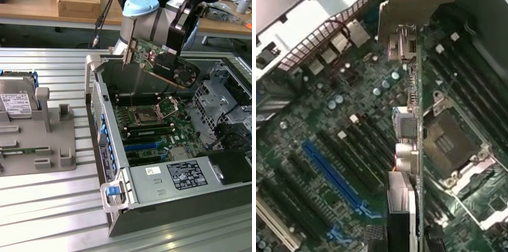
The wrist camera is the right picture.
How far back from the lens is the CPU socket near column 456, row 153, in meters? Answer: Roughly 0.402 m from the viewpoint.
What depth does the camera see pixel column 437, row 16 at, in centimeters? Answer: It's roughly 39.5 cm from the lens.
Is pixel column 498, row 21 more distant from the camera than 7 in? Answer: yes
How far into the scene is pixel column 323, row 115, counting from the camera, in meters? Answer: It's roughly 0.397 m from the lens.
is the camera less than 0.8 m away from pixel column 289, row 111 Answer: yes
